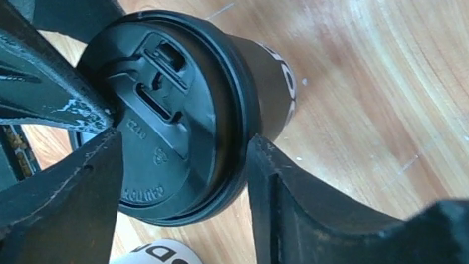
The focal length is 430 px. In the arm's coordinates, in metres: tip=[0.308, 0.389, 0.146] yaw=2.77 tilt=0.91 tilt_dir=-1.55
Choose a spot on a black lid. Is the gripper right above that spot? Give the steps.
Black lid: pixel (165, 67)
Going straight down, the gripper lands at: (190, 136)
Gap right in the picture ≈ -0.010 m
Gap up in the picture ≈ 0.025 m
Picture right, in the arm's axes = (cos(yaw), sin(yaw)) = (cos(2.77), sin(2.77)) = (-0.932, 0.363)
Picture up, in the arm's axes = (-sin(yaw), cos(yaw)) = (-0.363, -0.932)
Move = gap right · picture right + gap up · picture up = -0.010 · (-0.932, 0.363) + 0.025 · (-0.363, -0.932) = (0.000, -0.027) m
Target = tip + move = (0.308, 0.389) + (0.000, -0.027) = (0.308, 0.362) m
Length of the move = √(0.000² + (-0.027)²) = 0.027 m
Lined up (within 0.02 m)? 0.027 ≥ 0.02, so no
